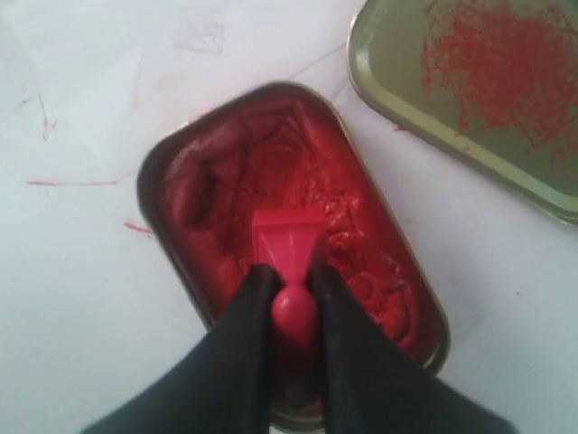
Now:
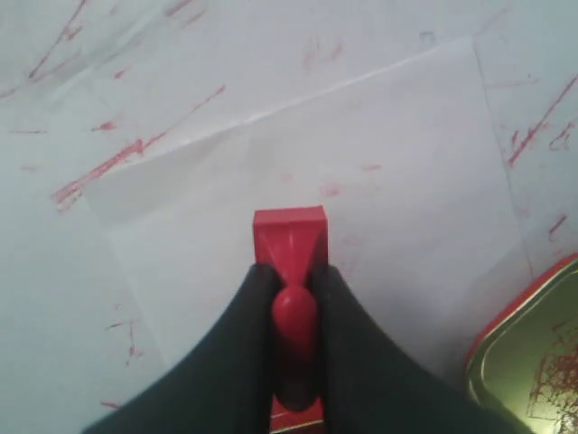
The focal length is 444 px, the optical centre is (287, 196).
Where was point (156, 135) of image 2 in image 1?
out of view
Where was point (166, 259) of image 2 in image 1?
[61, 27]
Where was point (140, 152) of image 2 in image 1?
out of view
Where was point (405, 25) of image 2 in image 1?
out of view
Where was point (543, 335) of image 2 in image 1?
[418, 21]
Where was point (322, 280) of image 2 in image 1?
on the gripper
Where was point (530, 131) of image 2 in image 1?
out of view
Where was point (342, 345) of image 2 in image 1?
on the gripper
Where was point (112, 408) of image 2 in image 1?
[38, 185]
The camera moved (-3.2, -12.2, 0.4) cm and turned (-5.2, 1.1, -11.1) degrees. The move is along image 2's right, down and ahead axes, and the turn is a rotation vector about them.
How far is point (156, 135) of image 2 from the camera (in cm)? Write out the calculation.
Match in image 1: out of view, so can't triangulate
Depth ≈ 15.9 cm
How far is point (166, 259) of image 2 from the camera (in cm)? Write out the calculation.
Match in image 1: (61, 27)
Lens distortion: small
Corrected for the turn = (61, 27) rotated by (5.2, -1.1, 11.1) degrees = (83, -67)
Parallax in y = -67 − 259 = -326 px
Pixels from centre = -67 − 196 = -263 px
Depth = (focal length × move down − pixels from centre × move ahead) ÷ parallax = (444 × (-12.2) − (-263) × 0.4) ÷ (-326) = (-5416.8 − (-105.2)) ÷ (-326) = -5311.6 ÷ (-326) = 16.3 cm
